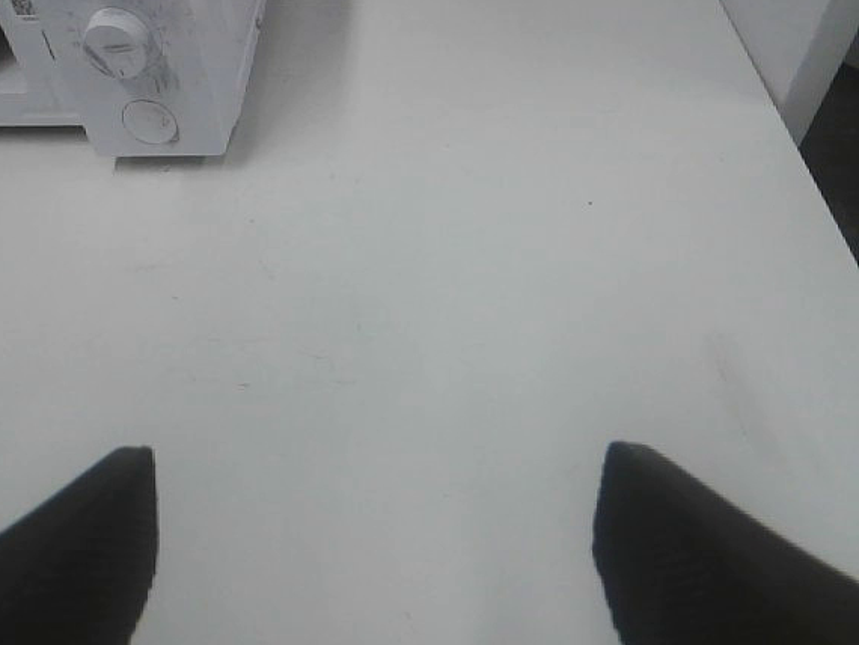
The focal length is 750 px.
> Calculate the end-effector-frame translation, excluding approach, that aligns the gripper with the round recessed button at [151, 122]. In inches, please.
5.5 left, 0.2 up
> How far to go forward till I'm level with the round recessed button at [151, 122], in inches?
16.3
